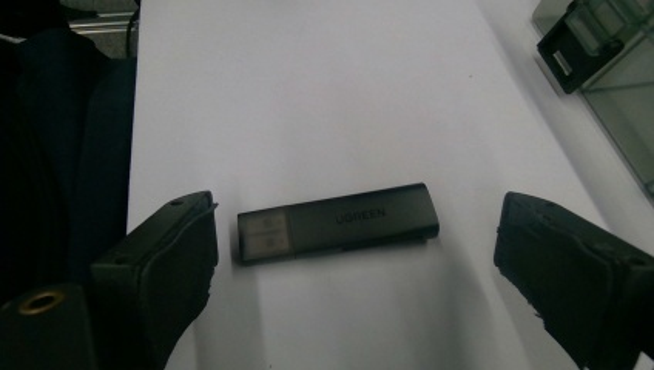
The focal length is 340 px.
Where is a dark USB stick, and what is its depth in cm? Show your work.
Location: (337, 222)
Opposite edges: (237, 239), (434, 209)
Size in pixels = √((434 - 237)² + (239 - 209)²) = 199 px
Physical size ≈ 6.2 cm
Depth = focal length · physical size / size in pixels = 340 · 6.2 / 199 = 10.6 cm
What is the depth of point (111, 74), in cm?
22.6
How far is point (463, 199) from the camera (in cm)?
11.9
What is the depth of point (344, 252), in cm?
10.8
